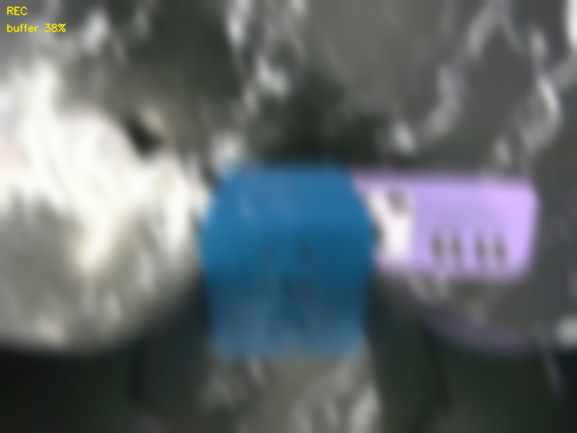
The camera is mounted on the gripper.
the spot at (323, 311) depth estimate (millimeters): 125
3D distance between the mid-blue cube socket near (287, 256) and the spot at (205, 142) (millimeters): 127
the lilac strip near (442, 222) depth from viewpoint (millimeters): 180
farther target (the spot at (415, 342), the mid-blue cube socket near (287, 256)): mid-blue cube socket near (287, 256)
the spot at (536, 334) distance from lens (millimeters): 220
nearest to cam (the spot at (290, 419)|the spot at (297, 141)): spot at (297, 141)
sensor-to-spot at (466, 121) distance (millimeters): 200
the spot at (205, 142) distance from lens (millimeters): 217
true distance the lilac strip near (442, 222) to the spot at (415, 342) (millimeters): 113
